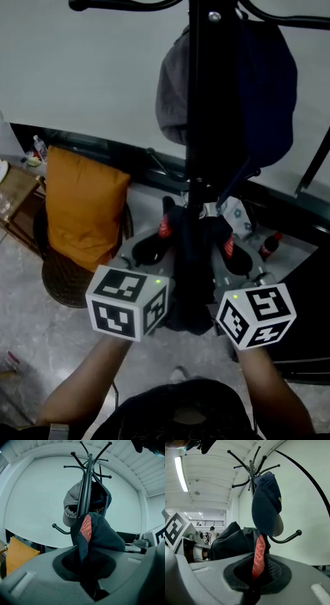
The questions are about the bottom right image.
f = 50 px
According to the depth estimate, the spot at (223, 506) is 2848 mm from the camera.
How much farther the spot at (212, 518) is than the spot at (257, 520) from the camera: 6827 mm.
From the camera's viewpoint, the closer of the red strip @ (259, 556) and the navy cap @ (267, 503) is the red strip.
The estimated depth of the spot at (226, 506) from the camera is 2908 mm.
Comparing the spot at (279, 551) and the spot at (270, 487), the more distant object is the spot at (279, 551).
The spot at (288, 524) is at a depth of 397 mm.
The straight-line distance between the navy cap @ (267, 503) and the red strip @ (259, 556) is 117 mm.
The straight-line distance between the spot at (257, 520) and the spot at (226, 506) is 3131 mm.
